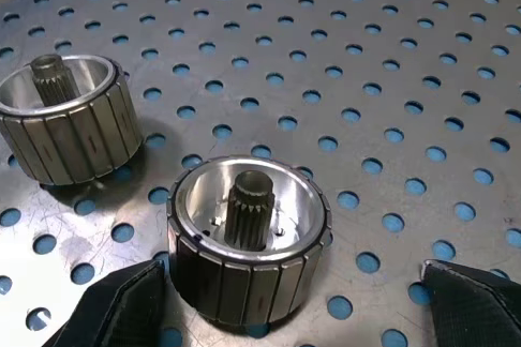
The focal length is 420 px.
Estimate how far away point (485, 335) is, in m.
0.08
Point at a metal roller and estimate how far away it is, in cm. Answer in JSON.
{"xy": [248, 220], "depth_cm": 8.7}
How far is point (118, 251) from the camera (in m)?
0.11
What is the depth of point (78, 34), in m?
0.16
